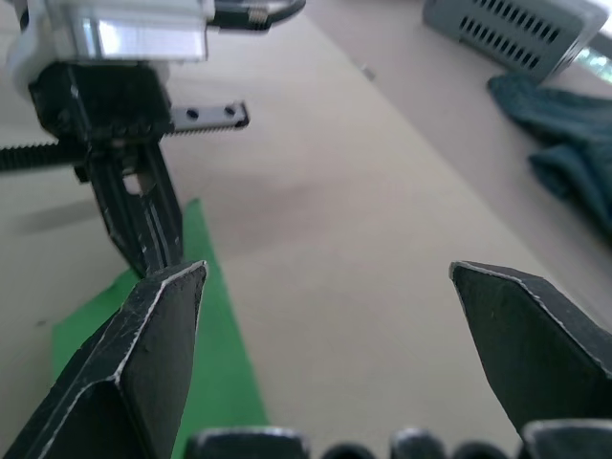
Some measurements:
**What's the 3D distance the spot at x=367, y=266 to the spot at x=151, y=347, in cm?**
Roughly 16.1 centimeters.

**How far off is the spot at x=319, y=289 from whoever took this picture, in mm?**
Roughly 196 millimeters.

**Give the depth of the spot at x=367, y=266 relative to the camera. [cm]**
Roughly 21.4 centimeters.

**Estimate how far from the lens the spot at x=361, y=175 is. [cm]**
Roughly 26.7 centimeters.

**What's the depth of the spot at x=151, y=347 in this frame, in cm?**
Roughly 6.5 centimeters.

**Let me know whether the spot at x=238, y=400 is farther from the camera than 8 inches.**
No.

